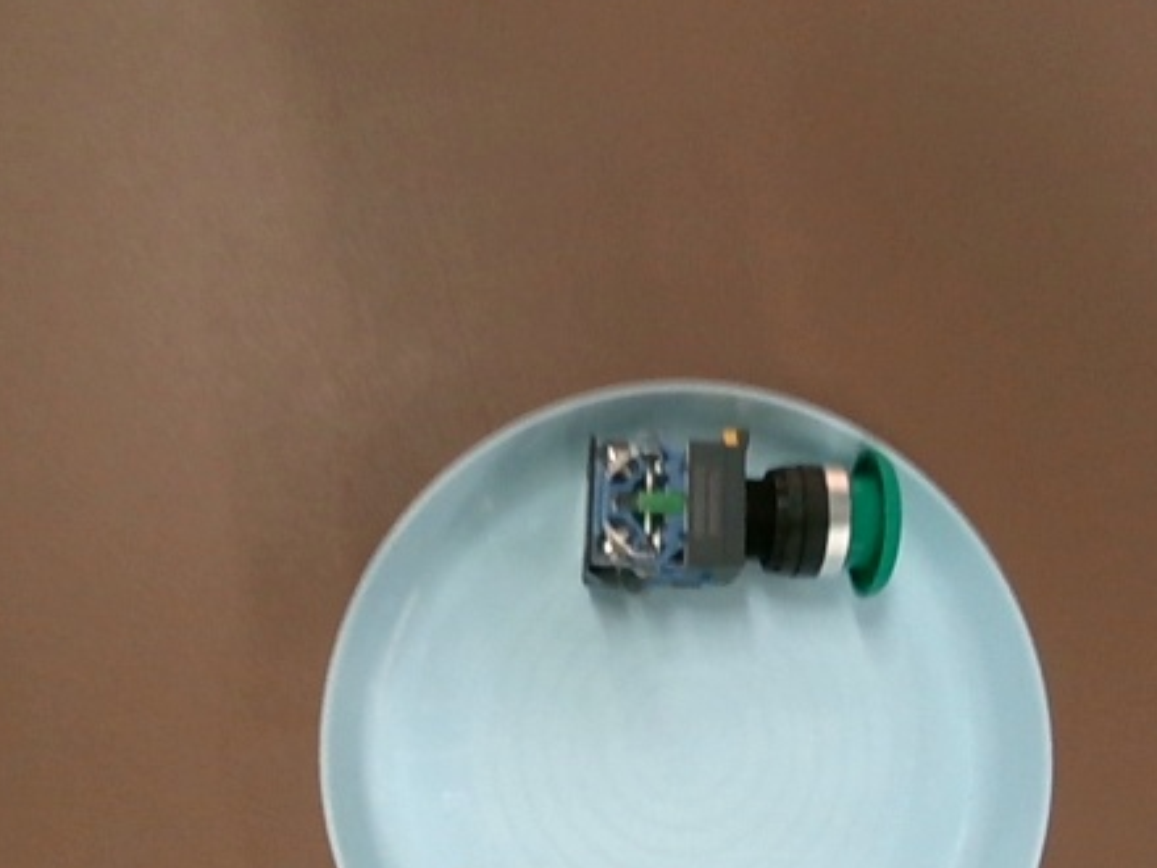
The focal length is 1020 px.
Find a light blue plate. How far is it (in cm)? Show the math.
Position in the image: (805, 750)
Edges: (346, 622), (1050, 749)
Size in the image = sqrt((1050 - 346)**2 + (749 - 622)**2) = 715 px
Real size ~ 18.2 cm
Depth = focal length * real size / size in the image = 1020 * 18.2 / 715 = 26.0 cm
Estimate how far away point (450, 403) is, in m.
0.282
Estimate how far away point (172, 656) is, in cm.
26.6
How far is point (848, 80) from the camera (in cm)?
30.5
